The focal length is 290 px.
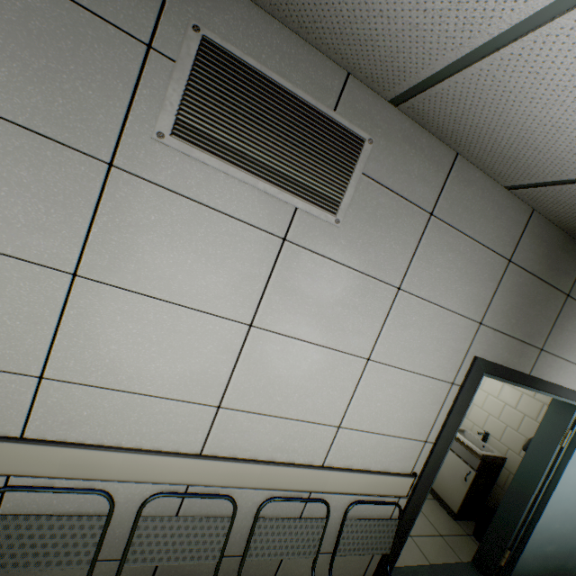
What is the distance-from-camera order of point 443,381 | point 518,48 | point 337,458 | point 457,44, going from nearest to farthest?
point 518,48 < point 457,44 < point 337,458 < point 443,381

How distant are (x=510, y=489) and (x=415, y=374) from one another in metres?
2.35

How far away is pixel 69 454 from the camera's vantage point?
1.33m

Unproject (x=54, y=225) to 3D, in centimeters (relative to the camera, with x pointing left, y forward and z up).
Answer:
(95, 117, 25)

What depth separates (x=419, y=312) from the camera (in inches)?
74.4

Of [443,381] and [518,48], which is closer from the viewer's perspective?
[518,48]

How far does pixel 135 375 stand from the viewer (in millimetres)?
1396

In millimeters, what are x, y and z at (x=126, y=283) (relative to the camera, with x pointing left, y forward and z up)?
(728, 1298, 22)

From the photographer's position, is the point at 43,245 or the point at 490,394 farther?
the point at 490,394

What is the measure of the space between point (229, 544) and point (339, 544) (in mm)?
753

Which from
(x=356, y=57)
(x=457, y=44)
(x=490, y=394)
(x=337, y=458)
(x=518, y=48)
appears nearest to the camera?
(x=518, y=48)

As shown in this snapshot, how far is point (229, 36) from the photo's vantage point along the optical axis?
4.01ft

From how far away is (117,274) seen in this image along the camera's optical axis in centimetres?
128

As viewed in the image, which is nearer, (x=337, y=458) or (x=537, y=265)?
(x=337, y=458)

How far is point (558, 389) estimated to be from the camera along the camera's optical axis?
8.44 feet

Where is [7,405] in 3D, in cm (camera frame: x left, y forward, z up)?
(122, 125, -51)

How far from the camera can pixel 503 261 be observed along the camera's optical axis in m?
2.04

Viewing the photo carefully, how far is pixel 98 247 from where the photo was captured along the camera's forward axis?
1233 mm

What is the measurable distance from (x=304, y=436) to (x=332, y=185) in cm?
150

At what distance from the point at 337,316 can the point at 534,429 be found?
3.80 metres

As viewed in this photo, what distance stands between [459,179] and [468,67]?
76cm

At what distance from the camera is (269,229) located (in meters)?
1.45

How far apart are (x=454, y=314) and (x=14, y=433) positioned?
2.51 m
